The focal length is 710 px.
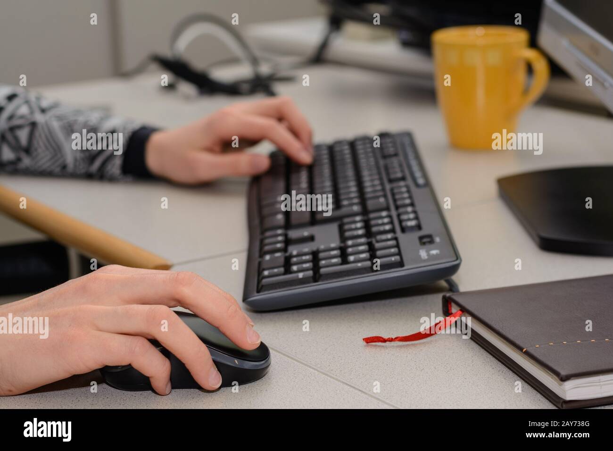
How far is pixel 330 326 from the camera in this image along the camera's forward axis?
530mm

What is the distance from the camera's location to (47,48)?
2301 mm

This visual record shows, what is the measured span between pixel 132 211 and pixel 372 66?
0.73 metres

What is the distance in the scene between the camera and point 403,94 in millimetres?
1277

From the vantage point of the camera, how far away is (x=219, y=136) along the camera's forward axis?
0.83 metres

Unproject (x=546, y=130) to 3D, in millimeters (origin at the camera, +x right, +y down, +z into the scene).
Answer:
(336, -132, 993)

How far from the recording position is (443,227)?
0.59 metres

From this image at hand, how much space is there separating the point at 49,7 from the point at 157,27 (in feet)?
1.19

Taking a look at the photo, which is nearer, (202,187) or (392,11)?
(202,187)

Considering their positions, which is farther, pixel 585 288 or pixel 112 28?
pixel 112 28

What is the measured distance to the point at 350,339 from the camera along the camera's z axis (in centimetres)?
51

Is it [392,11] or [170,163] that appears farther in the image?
[392,11]

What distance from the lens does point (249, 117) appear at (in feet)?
2.70

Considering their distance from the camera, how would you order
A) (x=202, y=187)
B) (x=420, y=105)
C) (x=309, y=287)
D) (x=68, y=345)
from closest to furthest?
(x=68, y=345) < (x=309, y=287) < (x=202, y=187) < (x=420, y=105)

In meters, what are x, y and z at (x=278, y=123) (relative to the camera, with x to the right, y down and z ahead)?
(-0.03, -0.12, 0.83)

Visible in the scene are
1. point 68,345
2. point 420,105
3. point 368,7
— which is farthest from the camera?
point 368,7

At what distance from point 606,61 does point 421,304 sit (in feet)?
1.00

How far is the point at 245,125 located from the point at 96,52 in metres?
1.78

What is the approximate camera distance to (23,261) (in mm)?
983

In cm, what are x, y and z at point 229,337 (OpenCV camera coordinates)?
(-5, 7, 46)

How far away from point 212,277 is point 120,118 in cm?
46

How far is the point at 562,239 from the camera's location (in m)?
0.61

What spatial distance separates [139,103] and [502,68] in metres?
0.66
